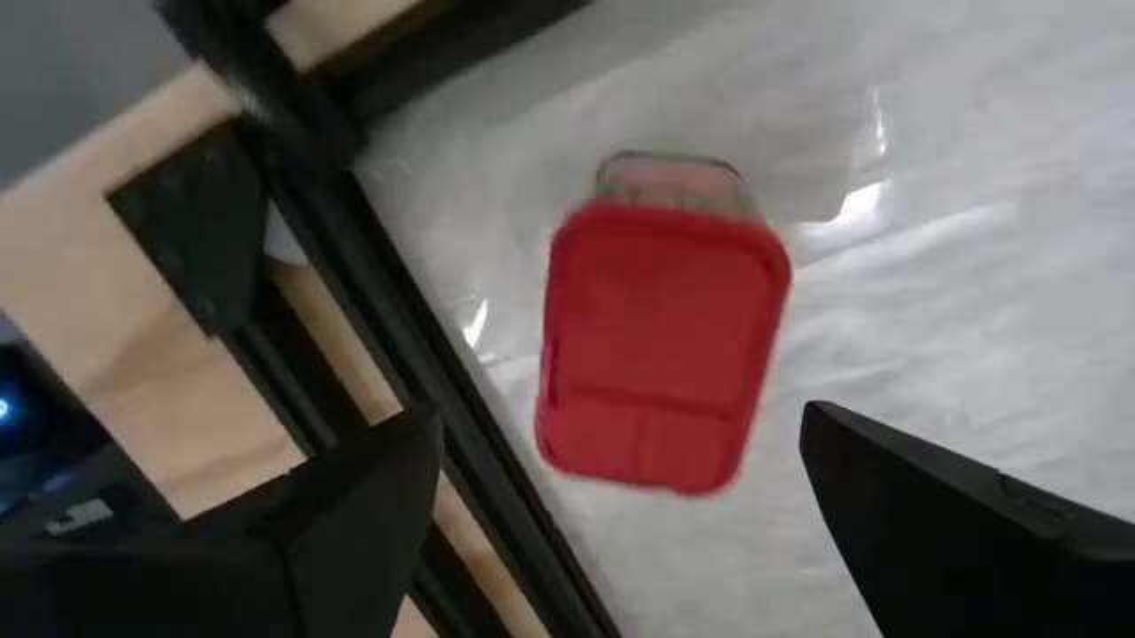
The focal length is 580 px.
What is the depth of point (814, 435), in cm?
10.2
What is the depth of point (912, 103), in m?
0.167
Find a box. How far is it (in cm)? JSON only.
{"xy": [660, 341], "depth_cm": 11.8}
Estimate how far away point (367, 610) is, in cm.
7.7
